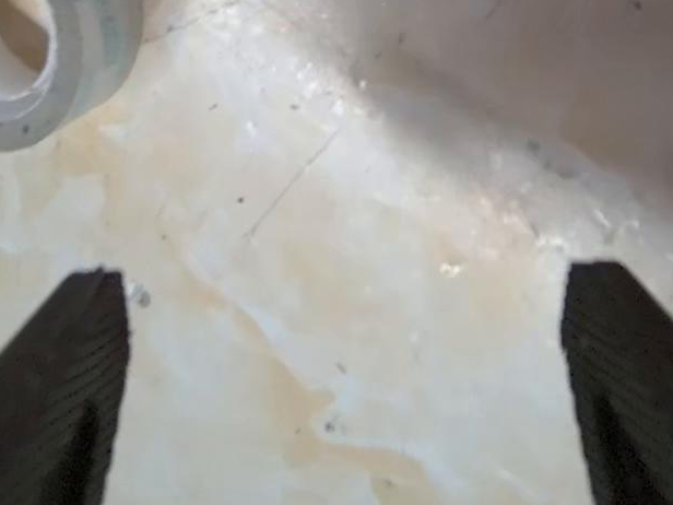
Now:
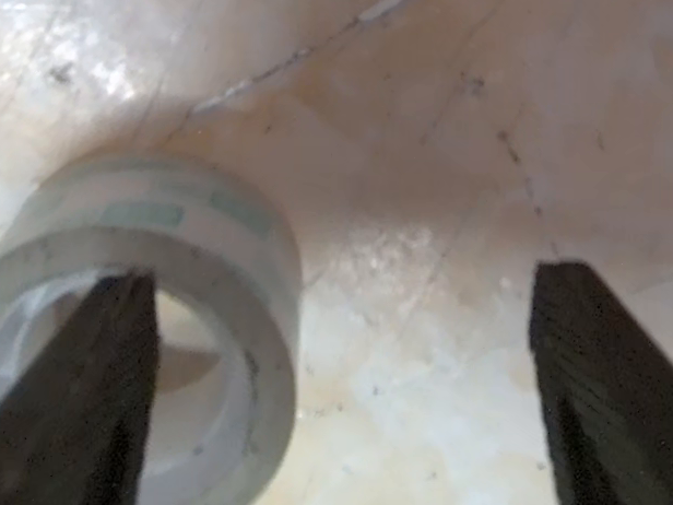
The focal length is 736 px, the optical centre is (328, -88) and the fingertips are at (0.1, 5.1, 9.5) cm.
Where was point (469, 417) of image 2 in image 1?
[238, 56]
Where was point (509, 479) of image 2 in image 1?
[270, 116]
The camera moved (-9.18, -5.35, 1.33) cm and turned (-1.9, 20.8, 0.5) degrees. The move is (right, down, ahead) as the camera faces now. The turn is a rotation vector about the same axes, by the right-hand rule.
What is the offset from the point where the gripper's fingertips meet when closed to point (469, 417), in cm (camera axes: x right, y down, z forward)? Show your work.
Match in image 1: (238, 56)
Lens distortion: small
Corrected for the turn = (238, 56) rotated by (1.9, -20.8, -0.5) degrees = (-57, 48)
Disparity in x = -57 - 469 = -526 px
Pixels from centre = -57 - 328 = -385 px
Depth = (focal length * move right - pixels from centre * move ahead) / disparity = (736 * (-9.18) - (-385) * 1.33) / (-526) = (-6756.48 - (-512.05)) / (-526) = -6244.43 / (-526) = 11.9 cm
Right of the camera ~ 2.3 cm
Down from the camera ~ 7.6 cm
From the fingertips = (right, down, depth) - fingertips = (2.3, 7.6, 11.9) - (0.1, 5.1, 9.5) = (2.2, 2.5, 2.4) cm
If I closed now, would that point be between the fingertips? no
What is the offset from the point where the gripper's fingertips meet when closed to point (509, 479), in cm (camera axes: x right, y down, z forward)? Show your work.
Match in image 1: (270, 116)
Lens distortion: small
Corrected for the turn = (270, 116) rotated by (1.9, -20.8, -0.5) degrees = (-16, 111)
Disparity in x = -16 - 509 = -525 px
Pixels from centre = -16 - 328 = -344 px
Depth = (focal length * move right - pixels from centre * move ahead) / disparity = (736 * (-9.18) - (-344) * 1.33) / (-525) = (-6756.48 - (-457.52)) / (-525) = -6298.96 / (-525) = 12.0 cm
Right of the camera ~ 3.0 cm
Down from the camera ~ 8.6 cm
From the fingertips = (right, down, depth) - fingertips = (3.0, 8.6, 12.0) - (0.1, 5.1, 9.5) = (2.9, 3.5, 2.5) cm
If I closed now, would that point be between the fingertips? no
